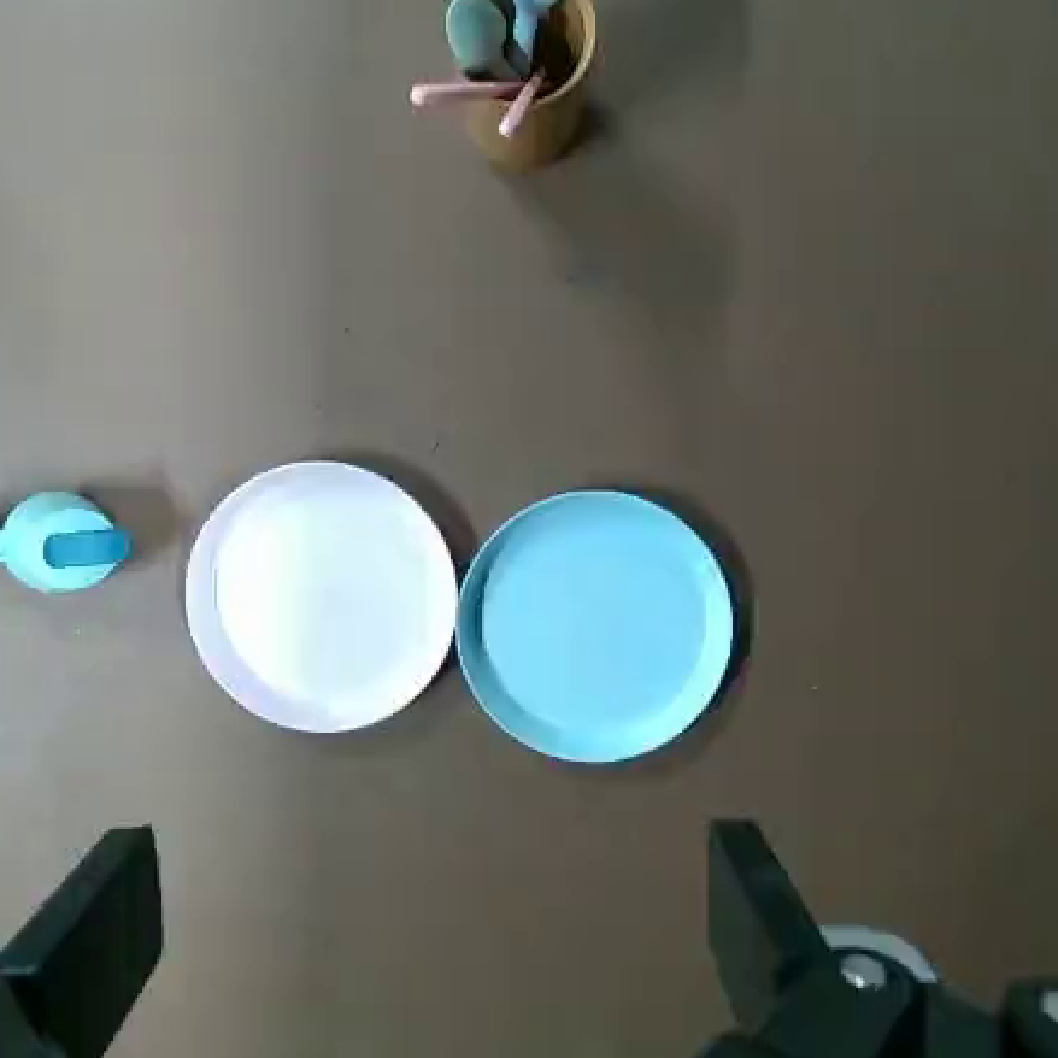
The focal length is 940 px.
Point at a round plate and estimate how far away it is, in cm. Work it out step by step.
Pixel: (594, 625)
Endpoints: (459, 627), (741, 627)
Apparent size = 741 - 459 = 282 px
Real size ≈ 18.9 cm
Distance = focal length * real size / apparent size = 940 * 18.9 / 282 = 63.0 cm
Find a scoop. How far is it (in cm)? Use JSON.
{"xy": [44, 541], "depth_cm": 57.8}
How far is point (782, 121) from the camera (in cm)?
60.6
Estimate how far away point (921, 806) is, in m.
0.640
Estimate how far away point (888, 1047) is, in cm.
8.5
